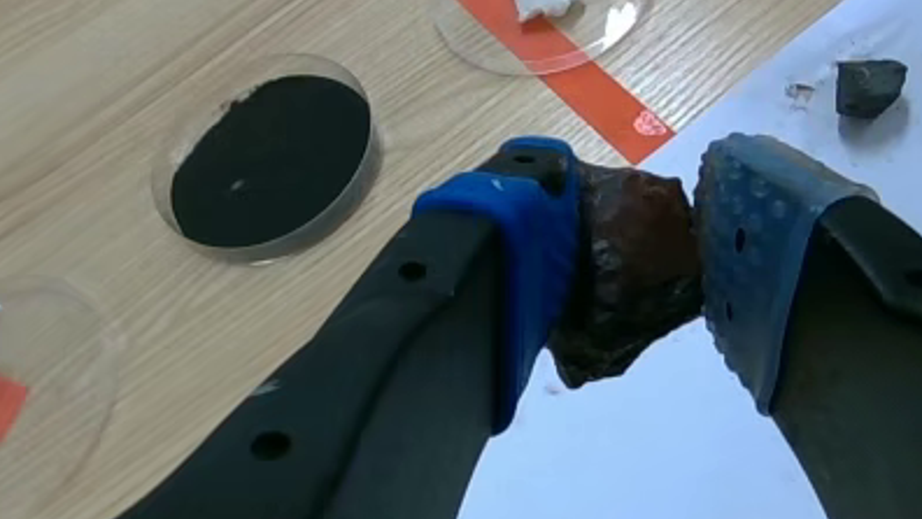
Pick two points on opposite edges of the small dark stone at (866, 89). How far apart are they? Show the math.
Physical span ≈ 2.1 cm
Edge pixels: (837, 89), (902, 89)
Apparent span = 902 - 837 = 65 px
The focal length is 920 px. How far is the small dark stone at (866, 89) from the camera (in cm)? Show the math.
Distance = focal length * physical span / apparent span = 920 * 2.1 / 65 = 29.7 cm
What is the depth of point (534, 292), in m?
0.127
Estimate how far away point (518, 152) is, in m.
0.139
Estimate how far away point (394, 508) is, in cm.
8.8
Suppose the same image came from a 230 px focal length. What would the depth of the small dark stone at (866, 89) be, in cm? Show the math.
Distance = focal length * physical span / apparent span = 230 * 2.1 / 65 = 7.4 cm
